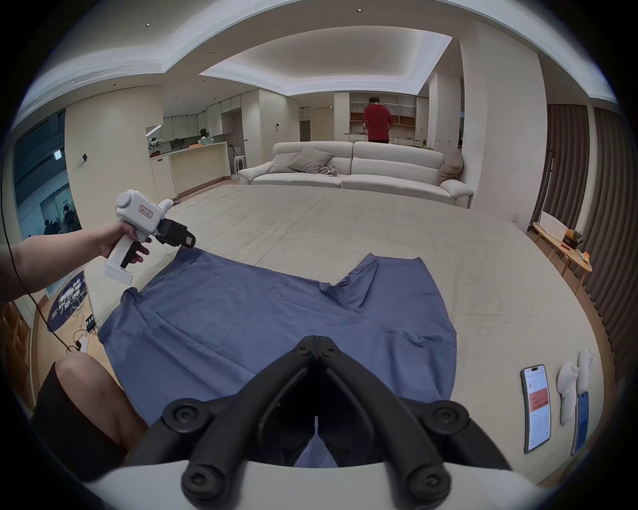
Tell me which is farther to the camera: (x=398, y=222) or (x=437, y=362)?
(x=398, y=222)

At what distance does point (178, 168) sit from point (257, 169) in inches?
80.17

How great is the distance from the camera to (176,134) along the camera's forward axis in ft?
12.720

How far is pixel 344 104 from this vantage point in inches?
166.21

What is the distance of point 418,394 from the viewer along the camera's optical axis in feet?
0.581

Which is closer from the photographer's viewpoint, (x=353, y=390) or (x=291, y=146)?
(x=353, y=390)

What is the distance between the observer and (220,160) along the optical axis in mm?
3709

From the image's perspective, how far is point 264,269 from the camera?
40.2cm

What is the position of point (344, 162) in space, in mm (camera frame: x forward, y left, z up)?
(2165, -314, 1163)

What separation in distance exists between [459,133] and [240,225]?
3.828 m

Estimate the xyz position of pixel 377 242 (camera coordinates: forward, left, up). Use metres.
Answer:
(0.489, -0.156, 0.035)

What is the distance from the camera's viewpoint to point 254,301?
0.325 m

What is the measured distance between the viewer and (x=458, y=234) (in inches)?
20.89

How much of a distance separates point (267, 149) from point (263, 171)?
2911 millimetres

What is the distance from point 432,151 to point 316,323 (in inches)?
97.60

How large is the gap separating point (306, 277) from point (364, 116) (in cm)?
332.0

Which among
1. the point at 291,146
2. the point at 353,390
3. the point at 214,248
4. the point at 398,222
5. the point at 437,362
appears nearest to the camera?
the point at 353,390

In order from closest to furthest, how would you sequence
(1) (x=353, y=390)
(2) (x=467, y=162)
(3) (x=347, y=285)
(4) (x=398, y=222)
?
(1) (x=353, y=390)
(3) (x=347, y=285)
(4) (x=398, y=222)
(2) (x=467, y=162)

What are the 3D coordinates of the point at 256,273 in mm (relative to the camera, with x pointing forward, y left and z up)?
(390, 136, -38)

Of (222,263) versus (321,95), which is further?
(321,95)

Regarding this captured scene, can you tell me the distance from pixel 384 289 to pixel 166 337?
41.6 centimetres

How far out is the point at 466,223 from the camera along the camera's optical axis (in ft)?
2.041

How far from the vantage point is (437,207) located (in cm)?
77.6
